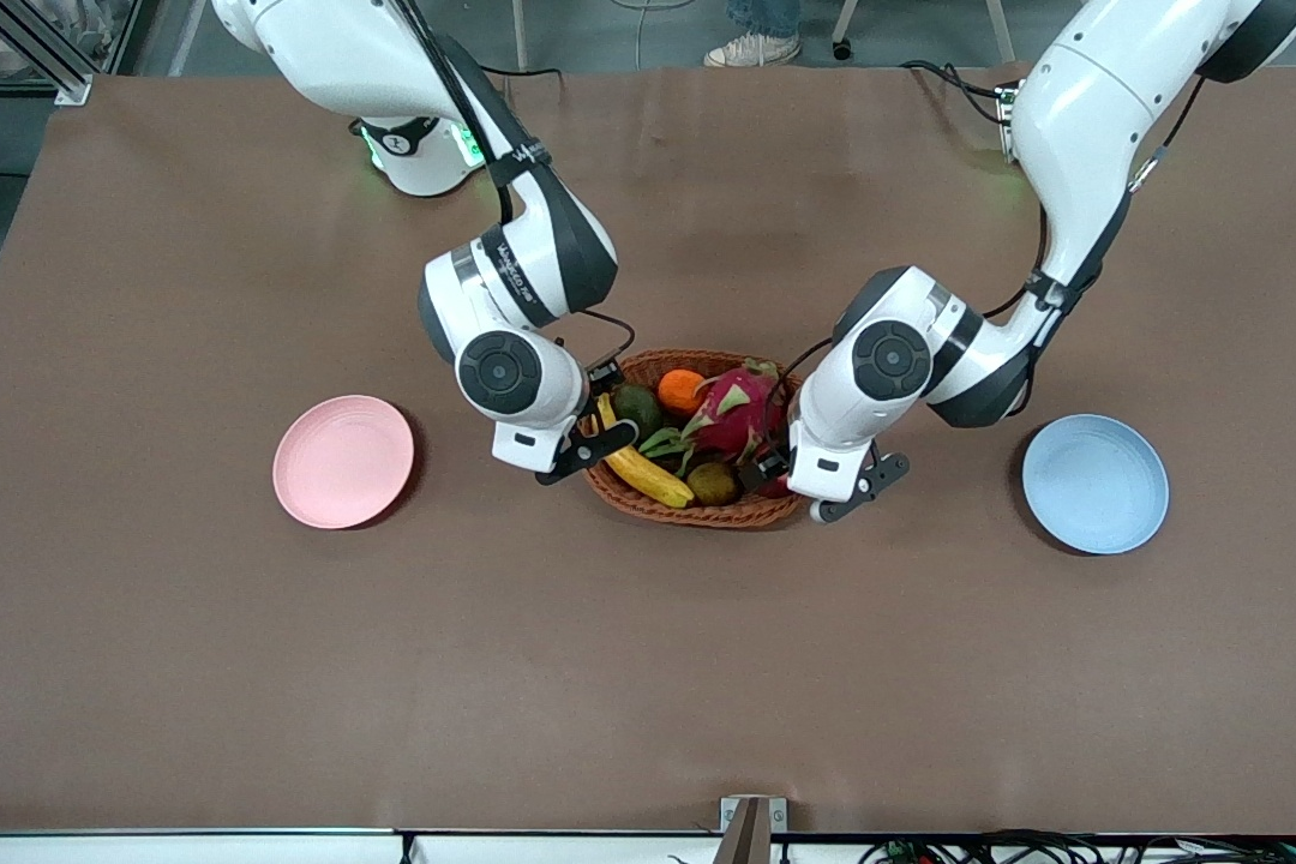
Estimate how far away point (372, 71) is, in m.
0.622
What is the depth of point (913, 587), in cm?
105.9
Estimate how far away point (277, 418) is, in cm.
115.4
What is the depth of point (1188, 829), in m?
0.950
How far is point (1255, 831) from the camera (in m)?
0.950
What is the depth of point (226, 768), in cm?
99.1
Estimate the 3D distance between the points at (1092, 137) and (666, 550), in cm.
71.5
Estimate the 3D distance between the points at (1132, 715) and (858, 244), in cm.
76.7
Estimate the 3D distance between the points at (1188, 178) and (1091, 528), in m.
0.636
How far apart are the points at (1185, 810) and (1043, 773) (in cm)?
17.0
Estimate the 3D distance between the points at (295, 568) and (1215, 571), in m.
1.242
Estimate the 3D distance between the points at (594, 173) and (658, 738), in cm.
88.0
